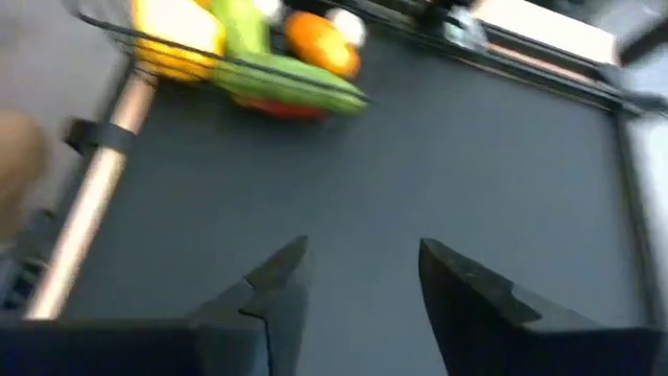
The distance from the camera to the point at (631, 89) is 0.564 meters.
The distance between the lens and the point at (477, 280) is 0.075 meters.
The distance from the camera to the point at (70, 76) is 0.386 meters.
